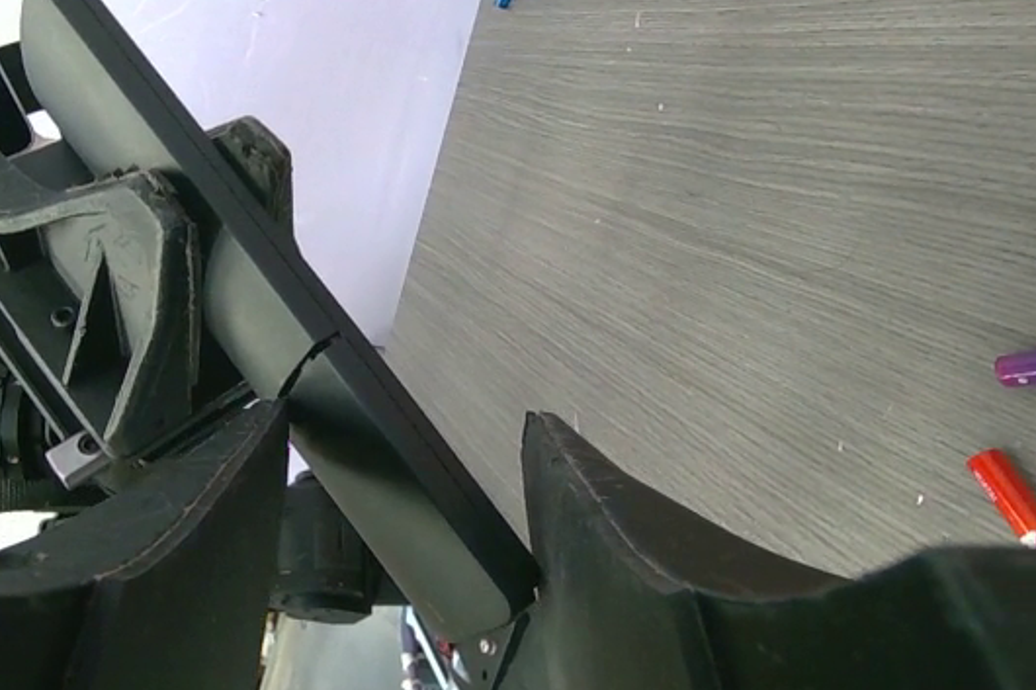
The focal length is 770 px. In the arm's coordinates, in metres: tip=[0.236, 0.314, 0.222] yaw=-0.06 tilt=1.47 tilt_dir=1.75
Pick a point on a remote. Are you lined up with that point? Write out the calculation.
Remote: at (241, 284)
Going straight down, the gripper lands at: (405, 422)
Error right in the image ~ 0.005 m (as if seen from straight overhead; perspective puts the point's pixel left of the landing spot)
Error up in the image ~ 0.020 m
Image right, in the arm's axes = (cos(yaw), sin(yaw)) = (cos(-0.06), sin(-0.06)) = (0.998, -0.060)
Image up, in the arm's axes = (-sin(yaw), cos(yaw)) = (0.060, 0.998)
Move = error right * image right + error up * image up = 0.005 * (0.998, -0.060) + 0.020 * (0.060, 0.998) = (0.006, 0.020) m
Target = tip + move = (0.236, 0.314) + (0.006, 0.020) = (0.242, 0.334) m
Distance to move = sqrt(0.006**2 + 0.020**2) = 0.021 m
Lined up (within 0.02 m)? 0.021 >= 0.02, so no
